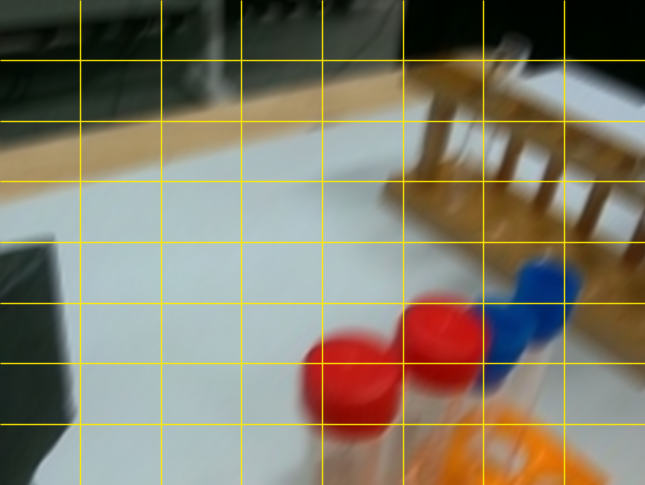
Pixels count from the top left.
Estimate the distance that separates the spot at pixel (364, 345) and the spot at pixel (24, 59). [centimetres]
That's roughly 213.2 centimeters.
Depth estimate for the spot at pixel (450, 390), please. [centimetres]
About 15.3 centimeters from the camera.
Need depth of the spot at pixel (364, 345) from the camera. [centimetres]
About 14.7 centimeters from the camera.
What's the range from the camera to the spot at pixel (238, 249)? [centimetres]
Approximately 37.3 centimeters.
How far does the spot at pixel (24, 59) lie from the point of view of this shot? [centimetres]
Roughly 201.4 centimeters from the viewpoint.
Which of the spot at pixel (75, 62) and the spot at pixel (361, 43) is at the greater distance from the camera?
The spot at pixel (361, 43) is the farther one.
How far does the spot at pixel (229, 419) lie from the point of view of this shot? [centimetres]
It's roughly 28.0 centimeters from the lens.
